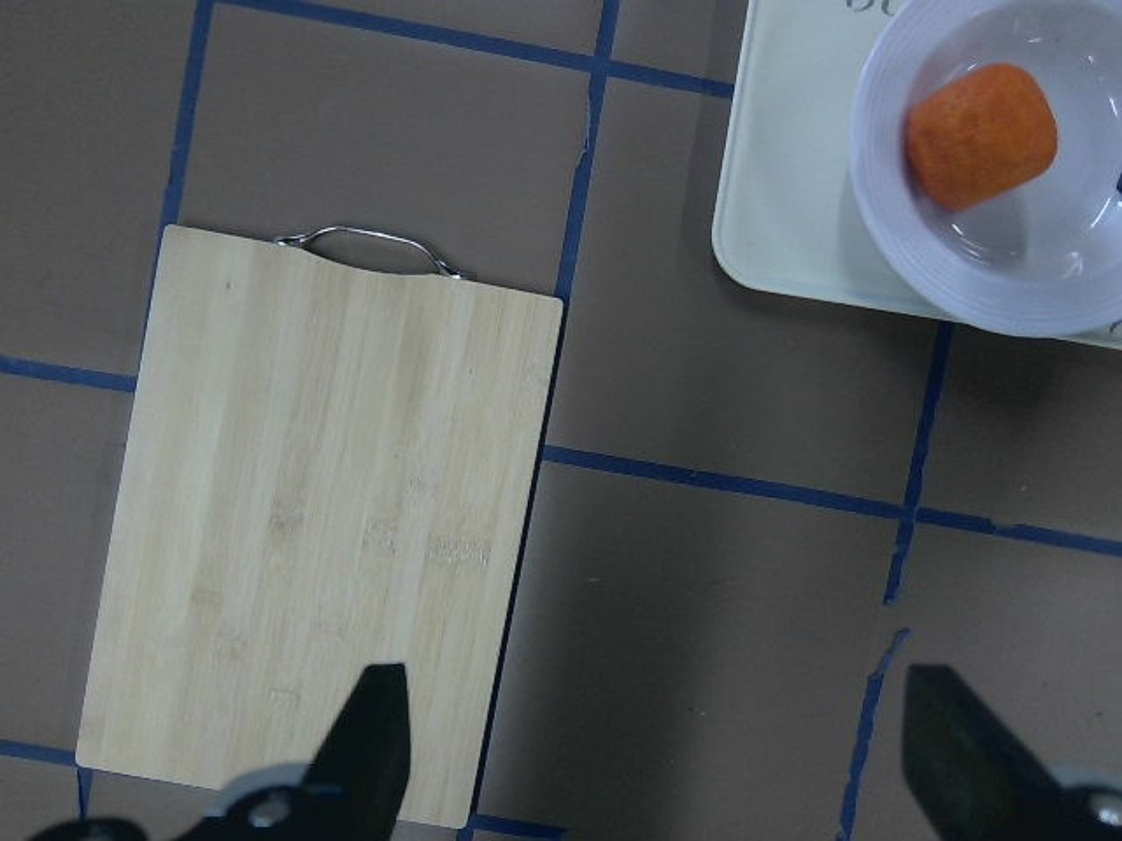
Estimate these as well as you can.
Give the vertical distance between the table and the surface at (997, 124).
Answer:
Its height is 0.070m.
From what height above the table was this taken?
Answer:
It's 0.503m up.
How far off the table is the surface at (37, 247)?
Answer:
Its height is 0.000m.
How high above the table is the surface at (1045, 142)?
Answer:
It's 0.066m up.
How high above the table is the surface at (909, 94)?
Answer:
Its height is 0.034m.
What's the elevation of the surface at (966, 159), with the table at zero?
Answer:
Its height is 0.059m.
